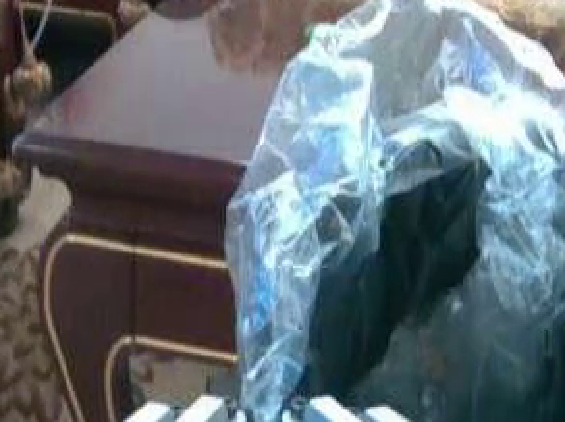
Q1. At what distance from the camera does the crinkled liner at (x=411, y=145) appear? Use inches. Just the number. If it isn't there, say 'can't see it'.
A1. 8.2

